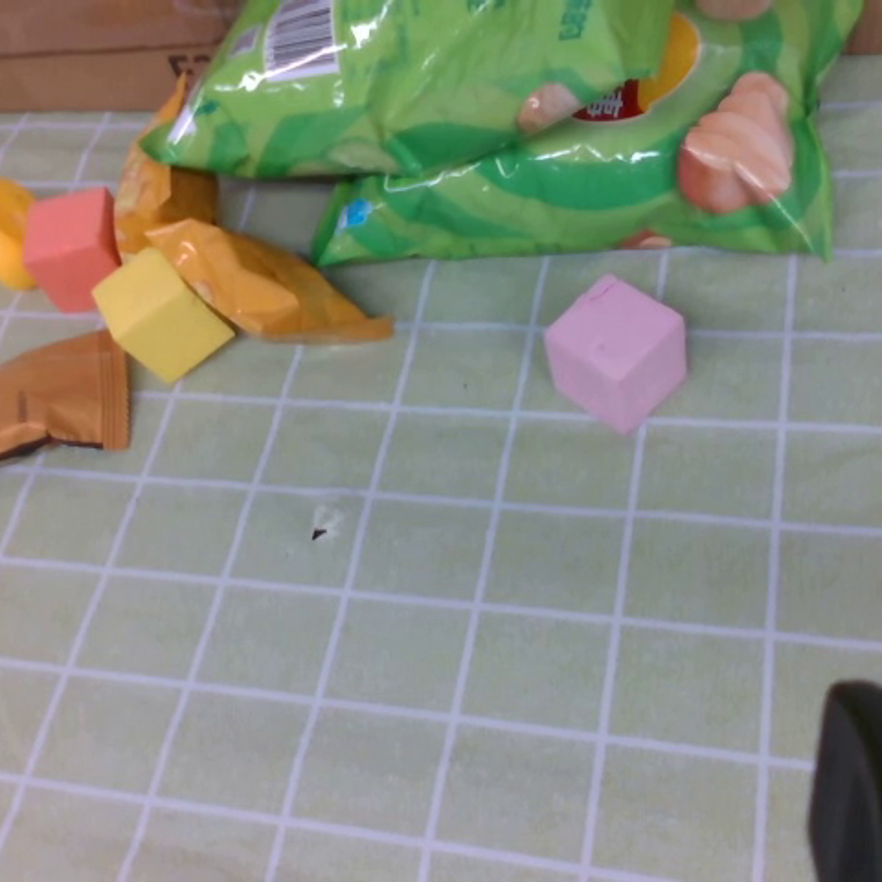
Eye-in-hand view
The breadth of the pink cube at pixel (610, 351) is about 4.8 centimetres.
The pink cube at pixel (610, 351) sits 37.9 centimetres from the camera.
